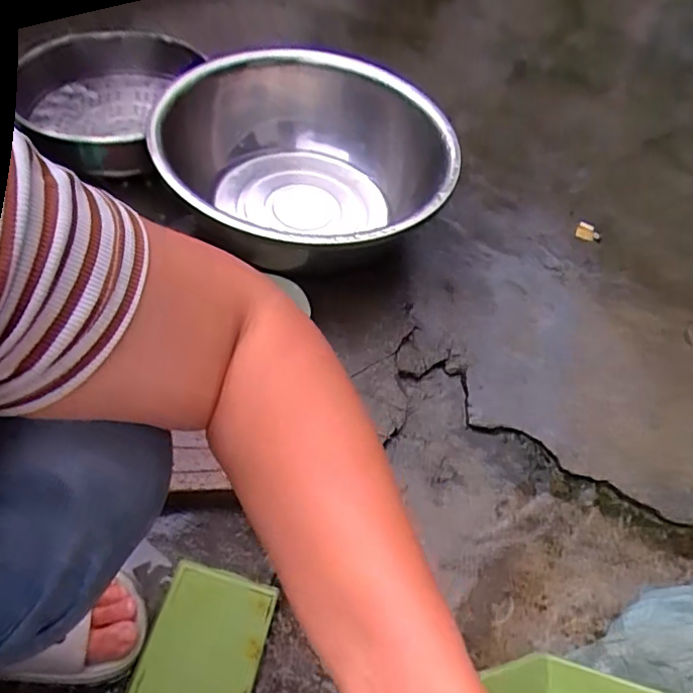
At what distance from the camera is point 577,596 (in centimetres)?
70.3

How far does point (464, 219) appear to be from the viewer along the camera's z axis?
104.7 cm

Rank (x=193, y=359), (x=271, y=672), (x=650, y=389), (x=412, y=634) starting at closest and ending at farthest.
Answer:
1. (x=412, y=634)
2. (x=193, y=359)
3. (x=271, y=672)
4. (x=650, y=389)

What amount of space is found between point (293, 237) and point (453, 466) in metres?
0.38

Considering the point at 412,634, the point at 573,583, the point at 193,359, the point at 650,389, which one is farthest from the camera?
the point at 650,389

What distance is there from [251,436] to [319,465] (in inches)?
1.59

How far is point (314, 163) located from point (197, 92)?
9.43 inches

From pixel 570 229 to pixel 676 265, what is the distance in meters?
0.19

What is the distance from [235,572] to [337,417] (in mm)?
441

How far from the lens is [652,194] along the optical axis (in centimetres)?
105.7

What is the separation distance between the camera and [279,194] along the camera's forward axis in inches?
42.39

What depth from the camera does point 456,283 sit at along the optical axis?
3.107 feet

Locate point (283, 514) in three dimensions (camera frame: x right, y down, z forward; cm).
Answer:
(-3.3, 8.7, 29.5)

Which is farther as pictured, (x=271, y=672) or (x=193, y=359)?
(x=271, y=672)

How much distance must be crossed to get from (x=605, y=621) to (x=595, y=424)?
0.26m

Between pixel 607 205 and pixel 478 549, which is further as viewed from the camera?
pixel 607 205

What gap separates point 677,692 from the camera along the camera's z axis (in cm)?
58.4

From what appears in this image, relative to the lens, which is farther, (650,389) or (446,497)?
(650,389)

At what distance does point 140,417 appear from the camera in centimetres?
30.4

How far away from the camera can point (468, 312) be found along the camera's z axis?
91.0cm

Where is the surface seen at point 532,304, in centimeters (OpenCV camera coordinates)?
(31.9, -7.2, 97.9)

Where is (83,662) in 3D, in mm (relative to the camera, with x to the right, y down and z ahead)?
(-266, 319, 578)

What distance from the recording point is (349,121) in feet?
3.24
